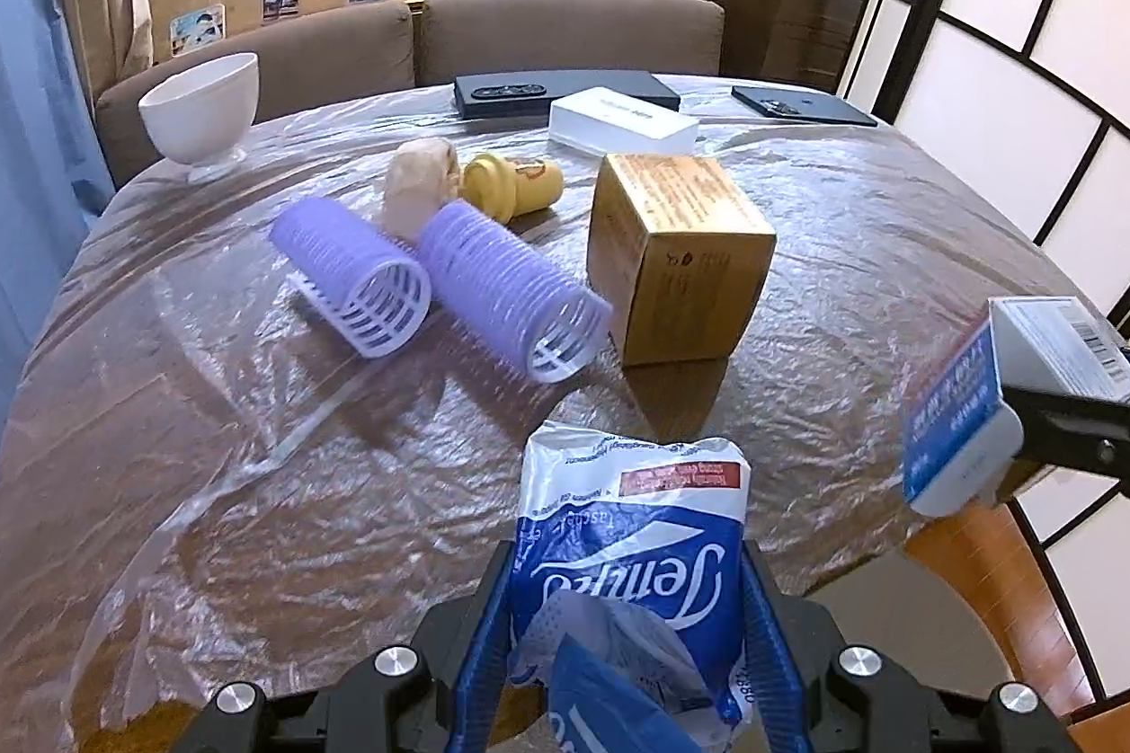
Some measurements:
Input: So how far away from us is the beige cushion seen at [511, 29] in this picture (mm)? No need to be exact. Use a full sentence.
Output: Looking through the camera, the beige cushion seen at [511, 29] is about 1262 mm away.
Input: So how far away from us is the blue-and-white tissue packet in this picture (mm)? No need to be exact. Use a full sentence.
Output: Looking through the camera, the blue-and-white tissue packet is about 103 mm away.
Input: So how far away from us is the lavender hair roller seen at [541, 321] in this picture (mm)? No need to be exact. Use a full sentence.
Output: Looking through the camera, the lavender hair roller seen at [541, 321] is about 171 mm away.
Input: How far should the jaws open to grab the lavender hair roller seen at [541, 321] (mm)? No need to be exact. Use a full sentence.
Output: From the image, the width of the lavender hair roller seen at [541, 321] is estimated at 36 mm.
